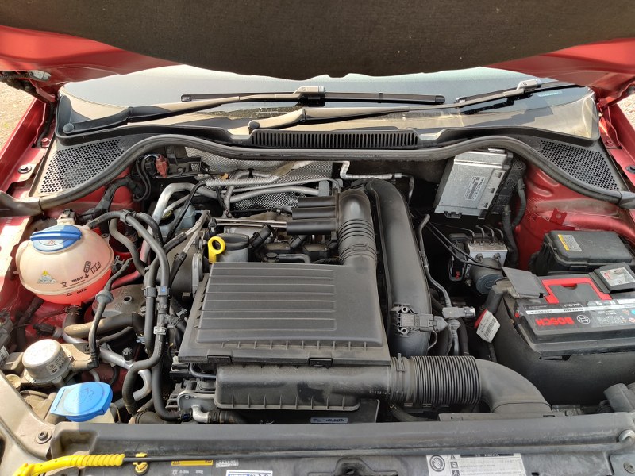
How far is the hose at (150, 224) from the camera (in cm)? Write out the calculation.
Endpoints: (136, 212), (163, 242)
Actual size ≈ 7.6 cm
Size in pixels = √((163 - 136)² + (242 - 212)²) = 40 px
Focal length ≈ 500 px
Distance = focal length × actual size / size in pixels = 500 × 7.6 / 40 = 95.0 cm
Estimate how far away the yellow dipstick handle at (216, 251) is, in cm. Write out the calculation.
Endpoints: (215, 236), (215, 263)
Actual size ≈ 5.2 cm
Size in pixels = 263 - 236 = 27 px
Distance = focal length × actual size / size in pixels = 500 × 5.2 / 27 = 96.3 cm
